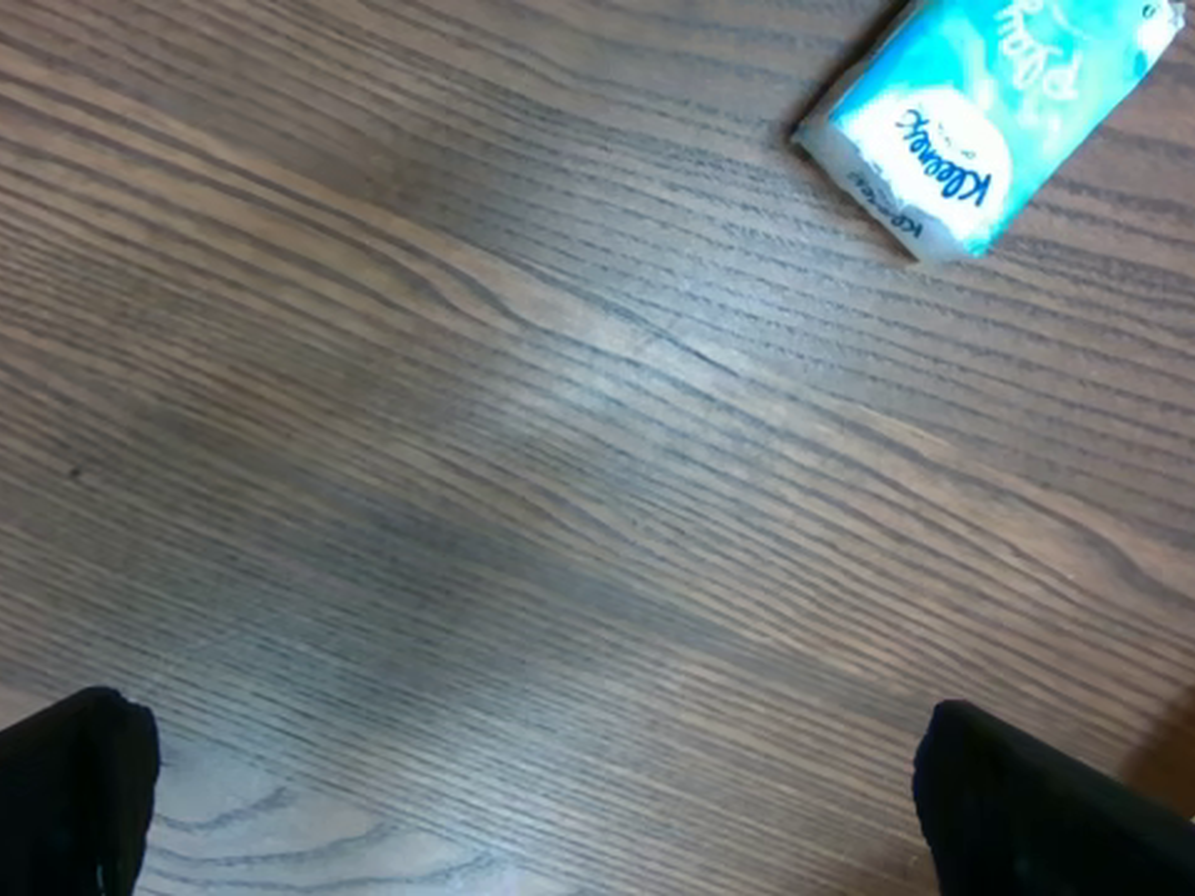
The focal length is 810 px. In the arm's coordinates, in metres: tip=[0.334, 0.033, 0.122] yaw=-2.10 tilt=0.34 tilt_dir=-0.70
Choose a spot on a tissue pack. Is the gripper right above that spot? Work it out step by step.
Tissue pack: pixel (969, 103)
Spot straight below the gripper: (495, 515)
Gap right in the image ≈ 0.110 m
Gap up in the image ≈ 0.104 m
Image right, in the arm's axes = (cos(yaw), sin(yaw)) = (cos(-2.10), sin(-2.10)) = (-0.505, -0.863)
Image up, in the arm's axes = (-sin(yaw), cos(yaw)) = (0.863, -0.505)
Move = gap right × image right + gap up × image up = 0.110 × (-0.505, -0.863) + 0.104 × (0.863, -0.505) = (0.034, -0.147) m
New position = tip + move = (0.334, 0.033) + (0.034, -0.147) = (0.368, -0.114) m
Distance to move = √(0.034² + (-0.147)²) = 0.151 m
Lined up (within 0.02 m)? 0.151 ≥ 0.02, so no
